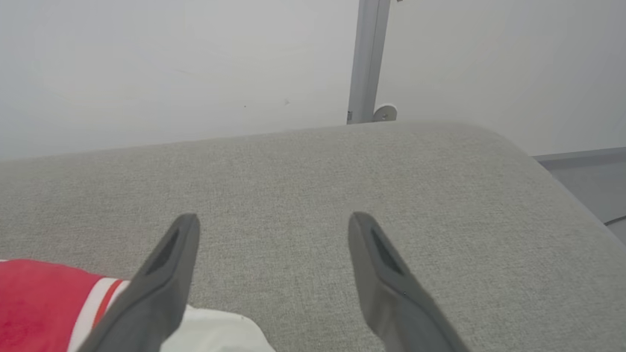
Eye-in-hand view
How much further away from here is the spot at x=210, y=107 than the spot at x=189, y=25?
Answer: 3.2 inches
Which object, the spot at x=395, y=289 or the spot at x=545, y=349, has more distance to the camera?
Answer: the spot at x=545, y=349
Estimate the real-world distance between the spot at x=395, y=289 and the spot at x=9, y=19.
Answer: 21.5 inches
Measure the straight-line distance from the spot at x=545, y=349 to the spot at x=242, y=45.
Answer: 18.0 inches
